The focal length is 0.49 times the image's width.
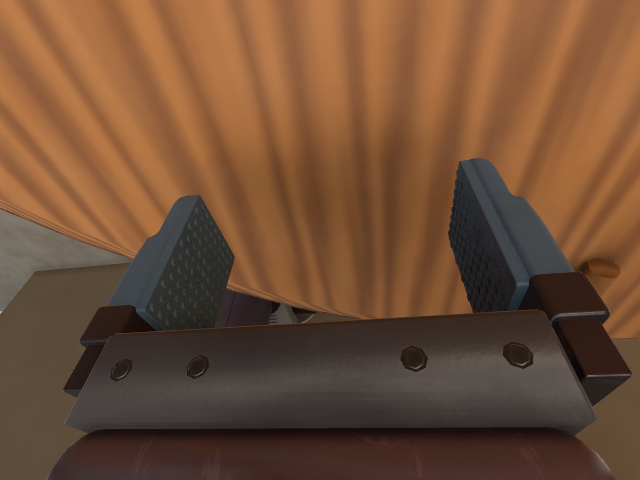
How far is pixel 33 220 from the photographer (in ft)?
0.735

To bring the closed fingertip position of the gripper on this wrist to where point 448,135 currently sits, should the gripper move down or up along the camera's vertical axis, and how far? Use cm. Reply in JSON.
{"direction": "up", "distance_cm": 3.8}

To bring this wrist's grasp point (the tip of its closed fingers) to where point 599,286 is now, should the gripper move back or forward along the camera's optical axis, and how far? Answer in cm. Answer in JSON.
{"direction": "forward", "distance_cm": 6.8}

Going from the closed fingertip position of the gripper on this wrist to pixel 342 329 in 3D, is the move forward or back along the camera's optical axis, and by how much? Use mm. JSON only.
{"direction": "back", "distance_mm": 65}

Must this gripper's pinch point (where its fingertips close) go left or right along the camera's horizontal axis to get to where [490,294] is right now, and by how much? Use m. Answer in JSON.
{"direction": "right", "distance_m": 0.044}

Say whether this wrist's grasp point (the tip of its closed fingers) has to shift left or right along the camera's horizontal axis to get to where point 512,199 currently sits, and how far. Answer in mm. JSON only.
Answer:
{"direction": "right", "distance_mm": 51}

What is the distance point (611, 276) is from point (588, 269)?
0.036 ft

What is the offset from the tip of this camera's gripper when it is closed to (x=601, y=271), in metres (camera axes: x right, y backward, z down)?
(0.167, -0.065, 0.029)

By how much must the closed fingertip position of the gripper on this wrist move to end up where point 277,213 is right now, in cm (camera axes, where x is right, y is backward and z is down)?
(-2.8, -5.5, -0.6)

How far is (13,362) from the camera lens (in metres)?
1.373

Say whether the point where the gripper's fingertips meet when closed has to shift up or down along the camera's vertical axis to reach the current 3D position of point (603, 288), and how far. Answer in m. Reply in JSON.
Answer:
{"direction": "down", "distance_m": 0.040}

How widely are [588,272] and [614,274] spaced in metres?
0.012

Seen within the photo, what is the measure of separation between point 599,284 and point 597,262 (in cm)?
1.4

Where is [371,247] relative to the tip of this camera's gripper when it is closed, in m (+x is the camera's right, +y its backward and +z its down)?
(0.029, -0.073, 0.014)

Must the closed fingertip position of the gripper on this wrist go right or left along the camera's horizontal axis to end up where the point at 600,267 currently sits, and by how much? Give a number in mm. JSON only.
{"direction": "right", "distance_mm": 168}

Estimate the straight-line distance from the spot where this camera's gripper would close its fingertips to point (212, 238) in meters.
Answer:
0.048

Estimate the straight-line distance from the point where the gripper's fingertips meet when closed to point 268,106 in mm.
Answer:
56

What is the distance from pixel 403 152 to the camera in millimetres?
154

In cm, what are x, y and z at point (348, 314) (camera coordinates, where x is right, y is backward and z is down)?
(2.5, -28.6, 6.6)

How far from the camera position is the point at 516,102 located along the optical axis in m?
0.136
